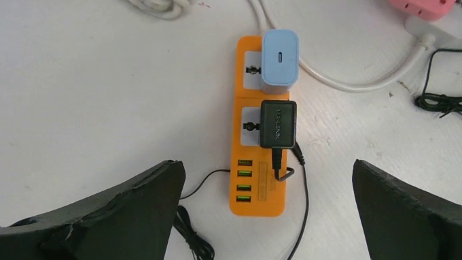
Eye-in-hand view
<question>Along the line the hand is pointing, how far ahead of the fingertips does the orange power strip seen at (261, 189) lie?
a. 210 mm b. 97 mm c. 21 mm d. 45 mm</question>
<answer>d</answer>
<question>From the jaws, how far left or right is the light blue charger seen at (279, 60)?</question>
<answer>9 mm right.</answer>
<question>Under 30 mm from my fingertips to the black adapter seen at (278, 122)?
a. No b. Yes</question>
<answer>a</answer>
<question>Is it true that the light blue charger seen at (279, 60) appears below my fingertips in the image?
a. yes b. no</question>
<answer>b</answer>
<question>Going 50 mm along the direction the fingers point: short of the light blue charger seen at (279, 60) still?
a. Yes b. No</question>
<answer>a</answer>
